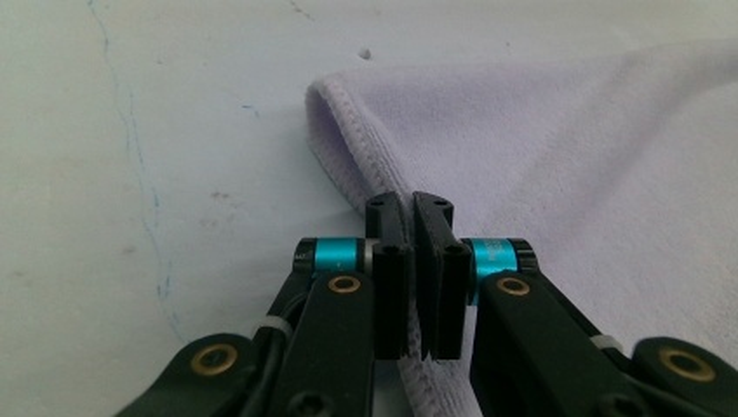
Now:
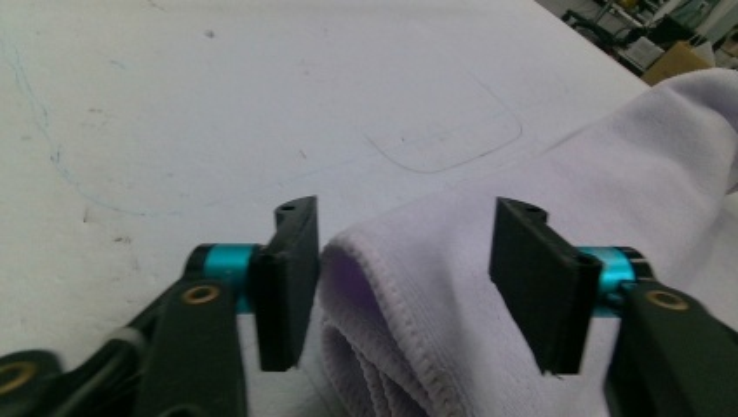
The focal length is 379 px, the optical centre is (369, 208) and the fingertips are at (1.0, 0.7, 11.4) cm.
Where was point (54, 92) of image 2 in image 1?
[171, 165]
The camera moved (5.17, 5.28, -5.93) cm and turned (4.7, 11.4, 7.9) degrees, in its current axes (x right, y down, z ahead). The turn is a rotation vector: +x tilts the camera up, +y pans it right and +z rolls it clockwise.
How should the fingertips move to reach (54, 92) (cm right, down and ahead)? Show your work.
Same point in image 1: (171, 165)
Lens distortion: small
Without the rotation = (171, 165) rotated by (-4.7, -11.4, -7.9) degrees = (61, 229)
Parallax in y = 229 − 92 = 137 px
Pixels from centre = 229 − 208 = 21 px
Depth = (focal length × move down − pixels from centre × move ahead) ÷ parallax = (379 × 5.28 − 21 × (-5.93)) ÷ 137 = (2001.12 − (-124.53)) ÷ 137 = 2125.65 ÷ 137 = 15.5 cm
Right of the camera = (x − centre x) × depth ÷ focal length = (54 − 369) × 15.5 ÷ 379 = -12.9 cm
Down from the camera = (y − centre y) × depth ÷ focal length = (92 − 208) × 15.5 ÷ 379 = -4.7 cm
Offset = (right, down, depth) − fingertips = (-12.9, -4.7, 15.5) − (1.0, 0.7, 11.4) = (-13.9, -5.4, 4.1) cm
Between the fingers? no
